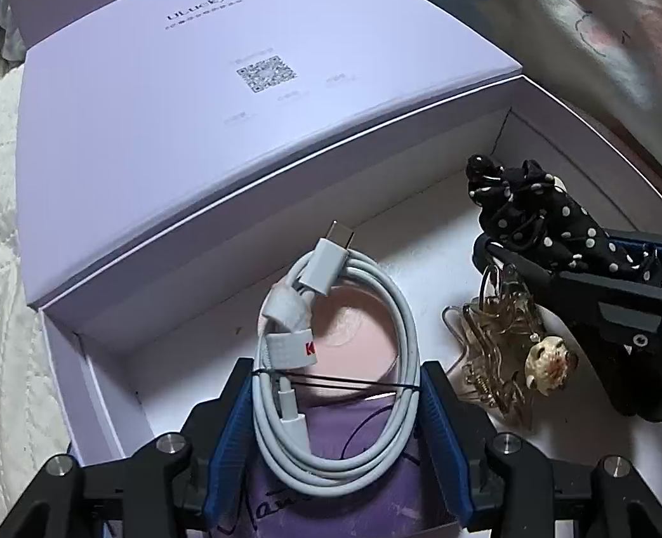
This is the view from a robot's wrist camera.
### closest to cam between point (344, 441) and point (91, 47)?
point (344, 441)

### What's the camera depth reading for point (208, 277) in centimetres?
13.7

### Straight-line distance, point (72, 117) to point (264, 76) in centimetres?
8.9

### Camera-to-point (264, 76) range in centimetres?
13.5

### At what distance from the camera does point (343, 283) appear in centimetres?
12.7

